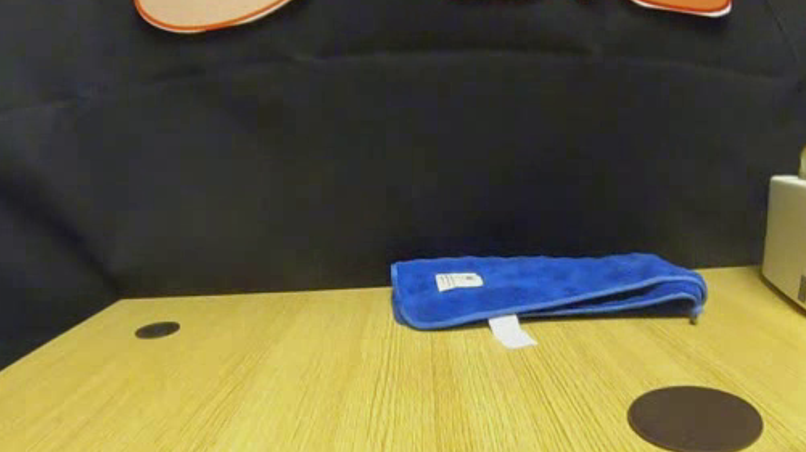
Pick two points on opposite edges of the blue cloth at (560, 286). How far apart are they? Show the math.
Physical size ≈ 36.2 cm
Edge pixels: (392, 295), (703, 280)
Size in pixels = √((703 - 392)² + (295 - 280)²) = 311 px
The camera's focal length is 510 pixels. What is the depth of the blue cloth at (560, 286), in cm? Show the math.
Depth = focal length · physical size / size in pixels = 510 · 36.2 / 311 = 59.4 cm
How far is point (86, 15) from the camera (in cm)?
45.7
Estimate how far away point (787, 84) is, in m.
0.502
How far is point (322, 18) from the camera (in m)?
0.515
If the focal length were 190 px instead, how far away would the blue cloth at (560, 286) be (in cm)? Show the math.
Depth = focal length · physical size / size in pixels = 190 · 36.2 / 311 = 22.1 cm
